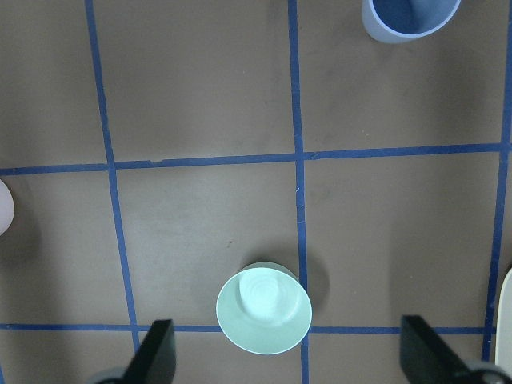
Along the approach direction, how far must the gripper still advance to reach the mint-green bowl located at (264,310) in millimeters? Leave out the unit. 329
Which way is the mint-green bowl located at (264,310) from the fingertips, left or right, and how far in millimeters? Leave out the unit. Positive means right. -6
